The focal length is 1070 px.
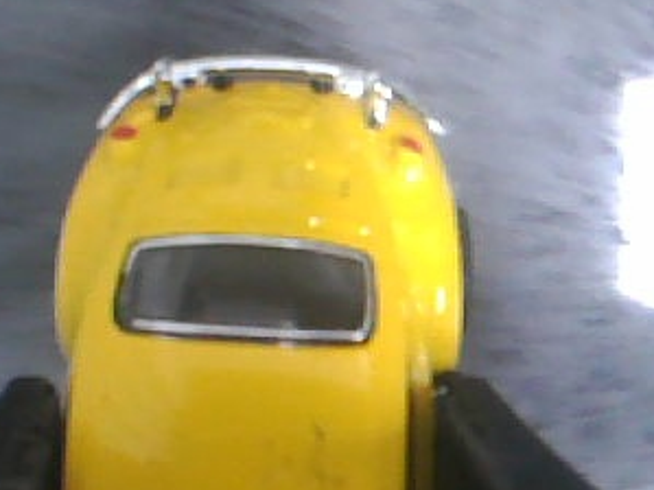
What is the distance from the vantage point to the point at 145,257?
10.0 centimetres

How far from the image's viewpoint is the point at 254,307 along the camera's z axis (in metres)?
0.098

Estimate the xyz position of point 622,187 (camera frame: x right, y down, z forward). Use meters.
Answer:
(0.038, -0.008, 0.143)

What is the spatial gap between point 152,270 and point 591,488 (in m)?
0.043

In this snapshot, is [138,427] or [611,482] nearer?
[138,427]

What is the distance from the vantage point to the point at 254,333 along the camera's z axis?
9.6 centimetres

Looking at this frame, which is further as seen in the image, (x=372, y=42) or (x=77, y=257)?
(x=372, y=42)

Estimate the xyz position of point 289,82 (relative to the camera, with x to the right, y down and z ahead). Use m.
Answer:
(-0.004, -0.018, 0.118)

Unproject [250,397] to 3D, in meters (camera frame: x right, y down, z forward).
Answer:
(-0.007, 0.013, 0.093)

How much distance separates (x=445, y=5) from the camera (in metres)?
0.142

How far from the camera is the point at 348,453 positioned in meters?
0.094

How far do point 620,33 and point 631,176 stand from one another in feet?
0.060

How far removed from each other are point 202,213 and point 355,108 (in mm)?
24

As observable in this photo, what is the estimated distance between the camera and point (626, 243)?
14.4 centimetres

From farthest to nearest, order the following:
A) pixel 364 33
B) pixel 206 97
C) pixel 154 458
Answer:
1. pixel 364 33
2. pixel 206 97
3. pixel 154 458

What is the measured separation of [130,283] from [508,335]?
6.5cm

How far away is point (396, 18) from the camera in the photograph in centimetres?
14.2

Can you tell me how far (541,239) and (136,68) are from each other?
6.0cm

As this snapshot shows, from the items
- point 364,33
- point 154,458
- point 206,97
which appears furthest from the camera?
point 364,33

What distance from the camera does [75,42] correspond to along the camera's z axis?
0.484ft

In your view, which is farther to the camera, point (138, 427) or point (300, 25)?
point (300, 25)

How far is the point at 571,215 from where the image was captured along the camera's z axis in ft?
0.474
